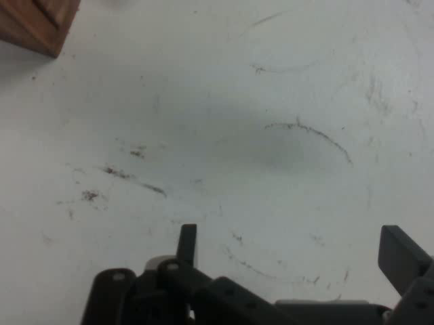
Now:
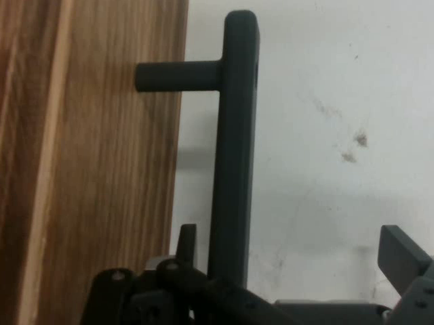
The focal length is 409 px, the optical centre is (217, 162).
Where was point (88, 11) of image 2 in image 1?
out of view
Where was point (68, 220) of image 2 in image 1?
out of view
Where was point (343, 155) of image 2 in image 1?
out of view
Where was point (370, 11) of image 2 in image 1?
out of view
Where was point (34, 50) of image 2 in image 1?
out of view
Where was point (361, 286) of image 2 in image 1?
out of view
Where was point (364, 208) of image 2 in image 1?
out of view
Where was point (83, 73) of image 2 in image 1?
out of view
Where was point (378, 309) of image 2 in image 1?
on the gripper
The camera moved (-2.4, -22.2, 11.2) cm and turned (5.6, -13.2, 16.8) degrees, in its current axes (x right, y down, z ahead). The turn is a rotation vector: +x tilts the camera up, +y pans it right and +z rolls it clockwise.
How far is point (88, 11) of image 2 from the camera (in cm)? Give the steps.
Match in image 1: out of view, so can't triangulate
Depth by eye ≈ 14.9 cm
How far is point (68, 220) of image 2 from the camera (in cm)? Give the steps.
Match in image 1: out of view, so can't triangulate
Depth by eye ≈ 14.0 cm
